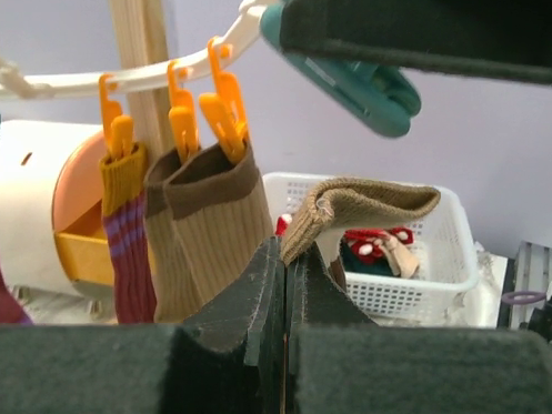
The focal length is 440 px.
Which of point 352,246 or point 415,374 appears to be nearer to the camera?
point 415,374

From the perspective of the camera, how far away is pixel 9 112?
664mm

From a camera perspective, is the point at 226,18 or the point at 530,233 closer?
the point at 530,233

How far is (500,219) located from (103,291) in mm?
666

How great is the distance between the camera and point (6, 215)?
1.801 ft

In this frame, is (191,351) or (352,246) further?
(352,246)

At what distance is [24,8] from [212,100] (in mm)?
549

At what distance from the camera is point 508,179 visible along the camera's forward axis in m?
0.723

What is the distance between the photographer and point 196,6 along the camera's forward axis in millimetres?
864

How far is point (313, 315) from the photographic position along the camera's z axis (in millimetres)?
82

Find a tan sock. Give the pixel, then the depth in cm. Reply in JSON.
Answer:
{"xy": [369, 208], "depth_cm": 13.3}

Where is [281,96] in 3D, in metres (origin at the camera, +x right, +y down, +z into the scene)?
(0.012, -0.222, 0.867)

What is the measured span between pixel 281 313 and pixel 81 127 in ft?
1.948

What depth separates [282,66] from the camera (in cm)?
83.4

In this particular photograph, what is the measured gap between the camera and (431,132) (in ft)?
2.463

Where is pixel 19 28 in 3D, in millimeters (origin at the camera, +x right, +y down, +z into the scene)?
(-368, -257, 644)

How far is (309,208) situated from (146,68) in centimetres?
25.3

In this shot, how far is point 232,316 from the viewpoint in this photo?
83 millimetres
